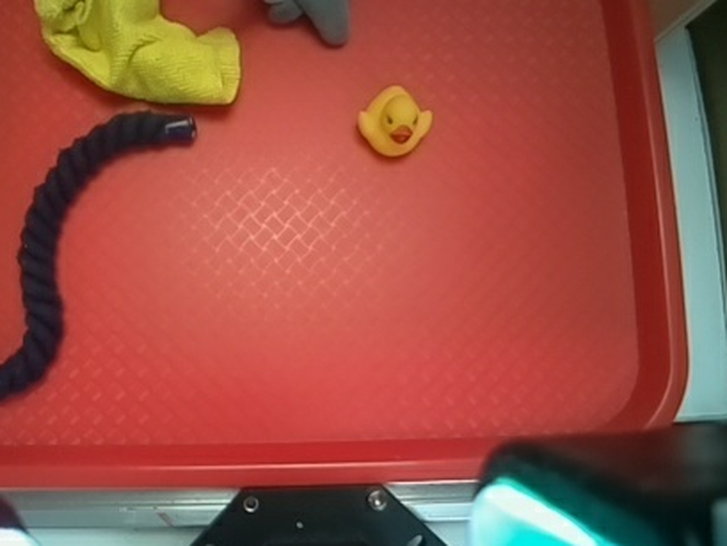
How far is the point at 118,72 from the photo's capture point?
0.292 meters

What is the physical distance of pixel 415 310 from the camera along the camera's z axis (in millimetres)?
315

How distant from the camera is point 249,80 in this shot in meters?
0.320

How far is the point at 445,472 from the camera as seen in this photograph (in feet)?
0.951

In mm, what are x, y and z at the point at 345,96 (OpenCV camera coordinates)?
(-9, -96, 328)

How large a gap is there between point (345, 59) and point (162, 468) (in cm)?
23.7

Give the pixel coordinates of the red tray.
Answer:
(436, 313)

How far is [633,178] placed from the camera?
34.6 cm

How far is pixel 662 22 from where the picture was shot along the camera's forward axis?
35.6 cm

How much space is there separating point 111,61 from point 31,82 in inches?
2.03

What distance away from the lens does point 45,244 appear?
0.284 metres

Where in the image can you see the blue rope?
(45,253)

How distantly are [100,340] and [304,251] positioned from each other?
116 millimetres

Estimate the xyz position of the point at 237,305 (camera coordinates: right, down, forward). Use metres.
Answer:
(-0.064, 0.016, 0.300)

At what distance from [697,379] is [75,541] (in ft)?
1.158

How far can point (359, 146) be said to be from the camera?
1.065 ft
